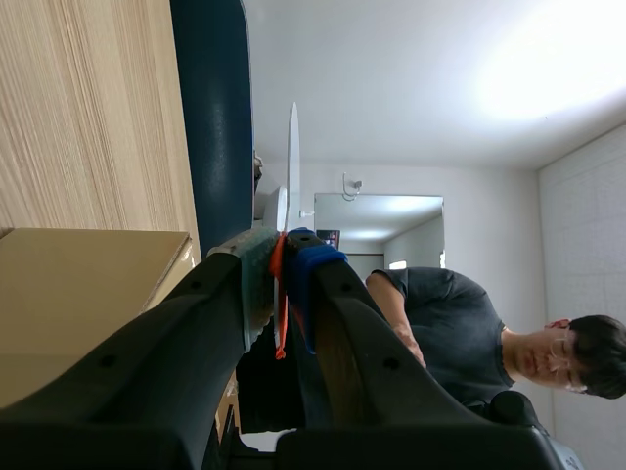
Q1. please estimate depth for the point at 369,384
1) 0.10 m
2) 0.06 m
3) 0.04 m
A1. 2

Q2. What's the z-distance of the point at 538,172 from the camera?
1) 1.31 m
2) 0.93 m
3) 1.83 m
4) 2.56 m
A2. 4

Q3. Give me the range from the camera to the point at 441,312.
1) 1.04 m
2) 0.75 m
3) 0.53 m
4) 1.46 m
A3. 1

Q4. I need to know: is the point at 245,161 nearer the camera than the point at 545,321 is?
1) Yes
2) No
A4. 1

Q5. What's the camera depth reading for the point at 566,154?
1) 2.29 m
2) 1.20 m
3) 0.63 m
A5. 1

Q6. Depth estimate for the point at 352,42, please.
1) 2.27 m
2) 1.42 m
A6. 2

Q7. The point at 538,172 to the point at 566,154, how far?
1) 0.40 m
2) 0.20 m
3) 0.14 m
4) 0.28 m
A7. 4

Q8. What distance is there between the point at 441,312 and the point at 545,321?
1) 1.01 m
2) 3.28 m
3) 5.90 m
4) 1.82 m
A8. 4

